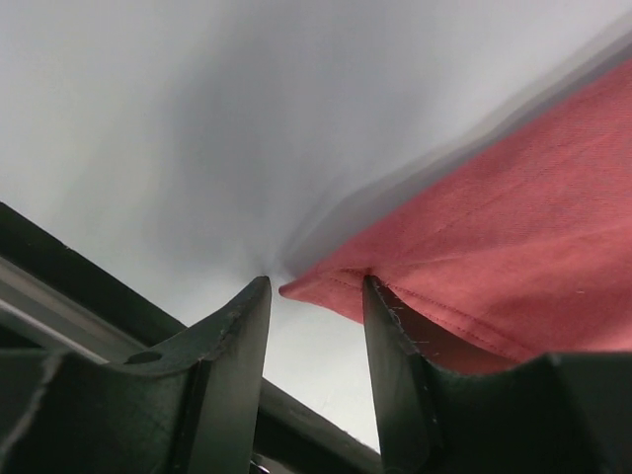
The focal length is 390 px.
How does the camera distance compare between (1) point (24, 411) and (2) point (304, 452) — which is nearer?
(1) point (24, 411)

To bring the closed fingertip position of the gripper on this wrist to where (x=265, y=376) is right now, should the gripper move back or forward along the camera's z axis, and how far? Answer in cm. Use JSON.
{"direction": "forward", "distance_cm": 2.6}

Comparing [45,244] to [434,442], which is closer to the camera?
[434,442]

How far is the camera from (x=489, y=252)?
0.139 m

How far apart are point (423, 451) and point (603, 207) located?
110 millimetres

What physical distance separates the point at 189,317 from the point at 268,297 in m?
0.039

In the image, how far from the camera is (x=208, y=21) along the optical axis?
11.8 centimetres

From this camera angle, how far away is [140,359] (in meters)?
0.074

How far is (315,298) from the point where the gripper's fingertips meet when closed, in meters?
0.008

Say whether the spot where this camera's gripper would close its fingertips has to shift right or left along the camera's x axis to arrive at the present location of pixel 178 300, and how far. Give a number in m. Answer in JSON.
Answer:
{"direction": "left", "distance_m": 0.055}

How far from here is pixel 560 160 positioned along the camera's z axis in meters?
0.126

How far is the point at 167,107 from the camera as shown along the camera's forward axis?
0.128 meters

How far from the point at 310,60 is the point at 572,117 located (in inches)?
3.36

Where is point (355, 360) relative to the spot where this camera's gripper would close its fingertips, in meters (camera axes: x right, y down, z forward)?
(0.019, 0.038, 0.025)

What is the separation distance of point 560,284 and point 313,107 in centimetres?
11.8

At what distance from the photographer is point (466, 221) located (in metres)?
0.133

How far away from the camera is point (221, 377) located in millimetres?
80

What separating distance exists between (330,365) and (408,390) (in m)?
0.102

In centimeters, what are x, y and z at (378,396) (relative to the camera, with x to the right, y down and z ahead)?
(1.9, 4.8, 11.6)

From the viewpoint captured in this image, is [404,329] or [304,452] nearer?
[404,329]

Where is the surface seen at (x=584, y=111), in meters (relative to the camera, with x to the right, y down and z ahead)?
(0.084, -0.040, 0.120)

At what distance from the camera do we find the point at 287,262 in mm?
152

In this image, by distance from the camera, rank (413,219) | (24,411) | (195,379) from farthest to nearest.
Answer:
(413,219) > (195,379) > (24,411)

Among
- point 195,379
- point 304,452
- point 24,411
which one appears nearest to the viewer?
point 24,411

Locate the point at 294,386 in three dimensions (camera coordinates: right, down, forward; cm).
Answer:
(-1.0, 6.9, 17.9)

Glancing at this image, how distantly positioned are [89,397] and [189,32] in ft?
0.373

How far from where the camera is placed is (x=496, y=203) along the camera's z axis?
131mm
